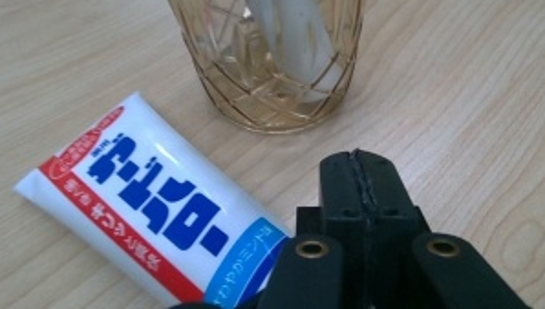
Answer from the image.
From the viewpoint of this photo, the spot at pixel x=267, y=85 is 6 inches away.
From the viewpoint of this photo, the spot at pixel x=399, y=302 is 3 inches away.
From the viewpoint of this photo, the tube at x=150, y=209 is 5 inches away.
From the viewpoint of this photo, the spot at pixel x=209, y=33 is 6 inches away.
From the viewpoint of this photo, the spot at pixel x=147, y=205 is 5 inches away.
